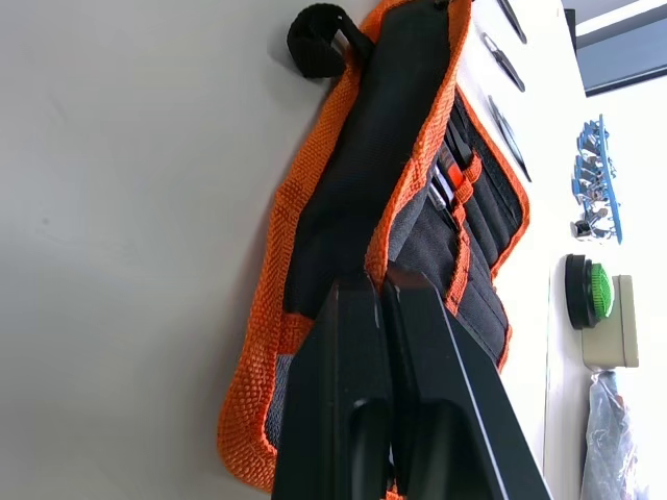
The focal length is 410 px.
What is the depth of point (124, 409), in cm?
8.2
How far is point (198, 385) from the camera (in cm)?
9.3
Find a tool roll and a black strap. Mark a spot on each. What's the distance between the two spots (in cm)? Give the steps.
Tool roll: pixel (434, 143), depth: about 12.2 cm
Black strap: pixel (314, 30), depth: about 12.5 cm
Difference across the image: about 5.1 cm
Depth difference = 12.5 - 12.2 = 0.3 cm
Distance = sqrt(difference across the image^2 + depth difference^2) = sqrt(5.1^2 + 0.3^2) = 5.1 cm
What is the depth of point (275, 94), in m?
0.130
